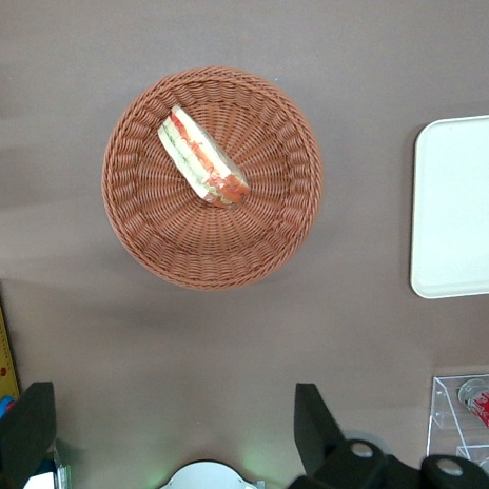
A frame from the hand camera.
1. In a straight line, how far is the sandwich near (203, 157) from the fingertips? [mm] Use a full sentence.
Distance from the claw tips to the sandwich near (203, 157) is estimated at 362 mm.
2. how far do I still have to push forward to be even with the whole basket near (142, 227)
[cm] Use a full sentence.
Moving straight along its axis, the tool tip reaches the level of the whole basket near (142, 227) after 44.0 cm.
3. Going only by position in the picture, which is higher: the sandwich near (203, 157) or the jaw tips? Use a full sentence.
In the picture, the sandwich near (203, 157) appears higher than the jaw tips.
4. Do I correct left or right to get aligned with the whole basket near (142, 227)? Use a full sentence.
Aligning the TCP with the whole basket near (142, 227) requires a shift to the left.
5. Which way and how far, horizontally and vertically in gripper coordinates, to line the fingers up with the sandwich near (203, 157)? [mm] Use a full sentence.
Aligning the claw with the sandwich near (203, 157) in the gripper's frame takes 9 mm to the right and 116 mm up.
